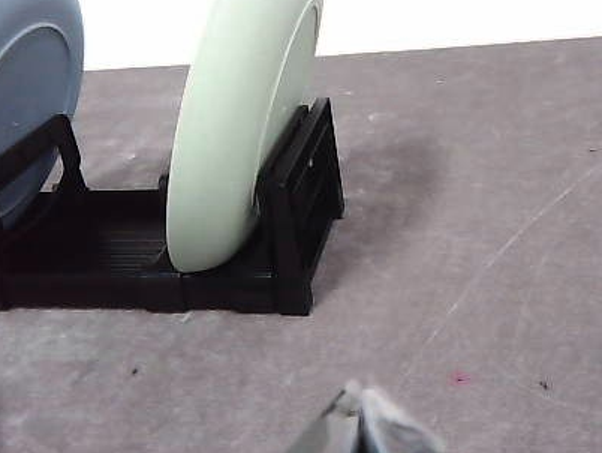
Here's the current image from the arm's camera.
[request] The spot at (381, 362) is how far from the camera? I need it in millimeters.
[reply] Approximately 319 millimeters.
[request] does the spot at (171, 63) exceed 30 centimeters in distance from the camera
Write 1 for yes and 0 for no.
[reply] 1
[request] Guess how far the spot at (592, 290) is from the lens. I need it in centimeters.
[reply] Approximately 33.9 centimeters.
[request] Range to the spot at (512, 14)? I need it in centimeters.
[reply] Approximately 70.2 centimeters.
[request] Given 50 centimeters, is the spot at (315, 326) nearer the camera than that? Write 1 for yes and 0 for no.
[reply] 1
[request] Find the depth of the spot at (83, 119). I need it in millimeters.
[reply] Approximately 691 millimeters.
